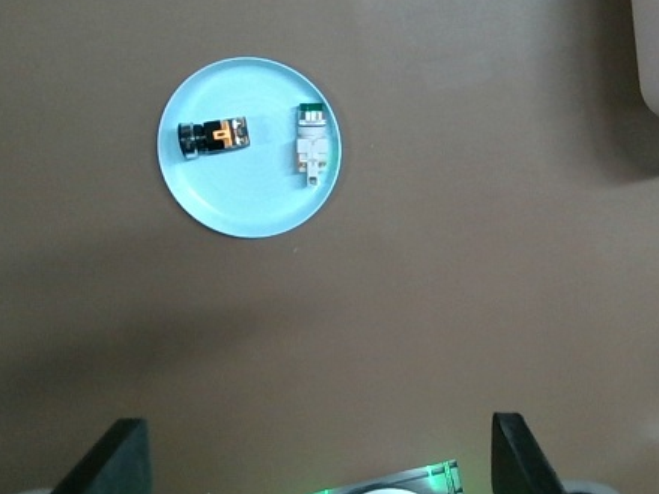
Q: Could you estimate how far the spot at [602, 250] is from the camera?
A: Approx. 647 millimetres
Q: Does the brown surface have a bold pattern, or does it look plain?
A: The brown surface looks plain, with only soft shadows and faint specks.
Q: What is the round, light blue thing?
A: It is a plate.
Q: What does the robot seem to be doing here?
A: It seems to be picking up or placing small parts on a plate.
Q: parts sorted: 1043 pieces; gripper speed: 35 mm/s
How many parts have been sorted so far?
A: 1043 pieces
